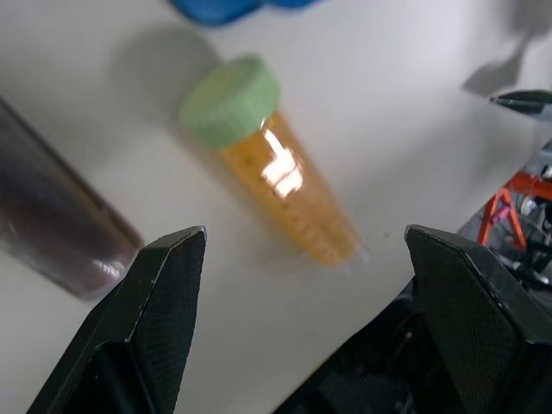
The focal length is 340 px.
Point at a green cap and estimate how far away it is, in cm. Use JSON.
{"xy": [230, 103], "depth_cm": 10.4}
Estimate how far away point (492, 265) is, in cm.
7.1
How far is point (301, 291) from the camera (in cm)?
19.5
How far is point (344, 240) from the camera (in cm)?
18.9
